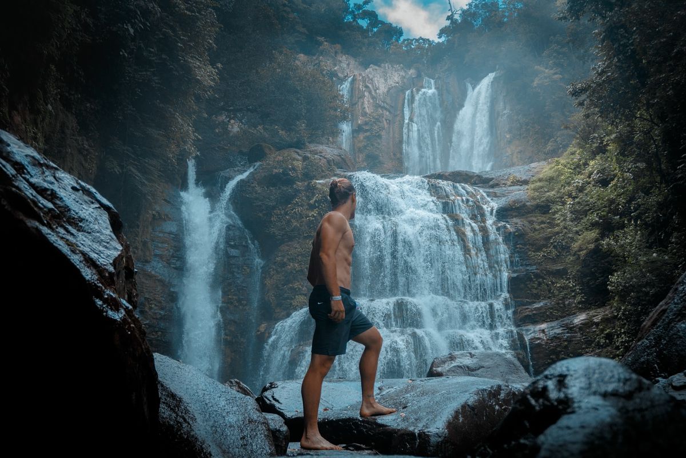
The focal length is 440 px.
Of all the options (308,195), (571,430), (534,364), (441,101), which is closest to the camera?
(571,430)

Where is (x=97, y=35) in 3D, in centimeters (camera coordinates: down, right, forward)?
(-469, -595, 1073)

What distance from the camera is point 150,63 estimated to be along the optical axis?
41.8 feet

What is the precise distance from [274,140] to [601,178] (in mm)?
14479

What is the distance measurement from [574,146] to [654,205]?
7254mm

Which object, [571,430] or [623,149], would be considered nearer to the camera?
[571,430]

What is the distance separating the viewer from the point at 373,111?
3053 cm

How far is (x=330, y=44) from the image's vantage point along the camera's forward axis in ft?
104

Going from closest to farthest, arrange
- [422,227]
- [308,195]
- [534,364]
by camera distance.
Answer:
[534,364] → [422,227] → [308,195]

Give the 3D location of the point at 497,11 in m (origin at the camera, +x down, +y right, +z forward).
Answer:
(-14.81, 10.53, 30.14)

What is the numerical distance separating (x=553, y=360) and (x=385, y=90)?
25602mm

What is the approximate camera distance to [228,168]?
20156 millimetres

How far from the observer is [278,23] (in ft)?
70.6

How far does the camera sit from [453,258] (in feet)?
46.2

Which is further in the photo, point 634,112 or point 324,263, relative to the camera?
point 634,112

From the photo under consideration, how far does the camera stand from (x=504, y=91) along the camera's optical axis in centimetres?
2667

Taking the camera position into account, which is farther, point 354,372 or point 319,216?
point 319,216

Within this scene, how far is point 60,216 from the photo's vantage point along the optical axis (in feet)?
6.40

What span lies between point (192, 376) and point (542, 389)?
3048mm

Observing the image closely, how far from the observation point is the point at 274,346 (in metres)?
14.0

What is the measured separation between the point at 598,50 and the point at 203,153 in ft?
52.8

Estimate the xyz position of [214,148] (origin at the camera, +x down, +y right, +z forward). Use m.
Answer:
(-3.79, -6.05, 20.86)

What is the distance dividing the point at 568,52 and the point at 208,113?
1884 centimetres
